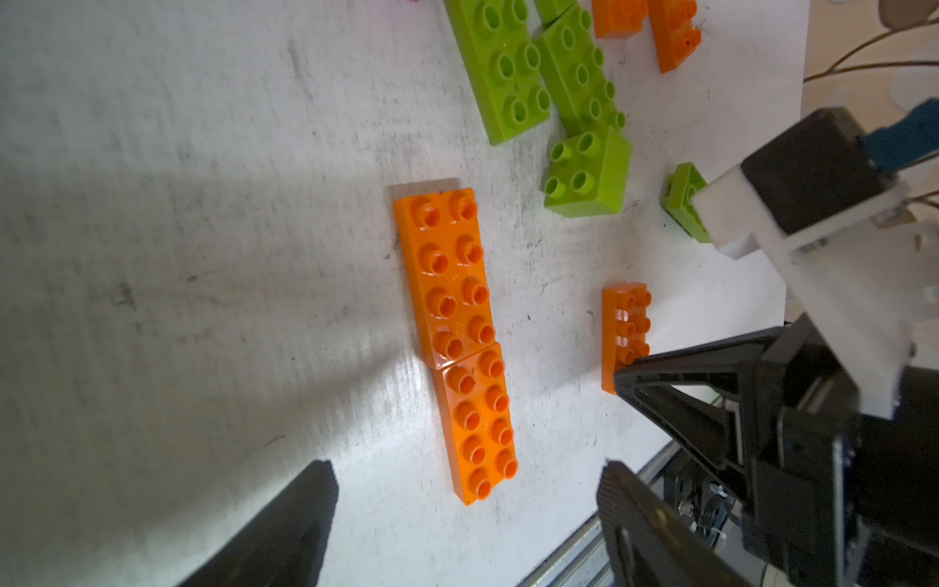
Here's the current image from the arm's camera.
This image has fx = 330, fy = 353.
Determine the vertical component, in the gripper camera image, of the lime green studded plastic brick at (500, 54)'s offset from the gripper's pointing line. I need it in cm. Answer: 10.8 centimetres up
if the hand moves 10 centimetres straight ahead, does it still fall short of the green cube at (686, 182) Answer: Yep
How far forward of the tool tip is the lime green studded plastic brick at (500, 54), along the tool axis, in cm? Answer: 8.9 centimetres
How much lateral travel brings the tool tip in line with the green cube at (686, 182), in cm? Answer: 14.9 centimetres right
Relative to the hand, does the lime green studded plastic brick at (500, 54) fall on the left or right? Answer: Right
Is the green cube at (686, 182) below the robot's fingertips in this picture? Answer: Nope
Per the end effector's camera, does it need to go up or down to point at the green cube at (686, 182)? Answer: Up
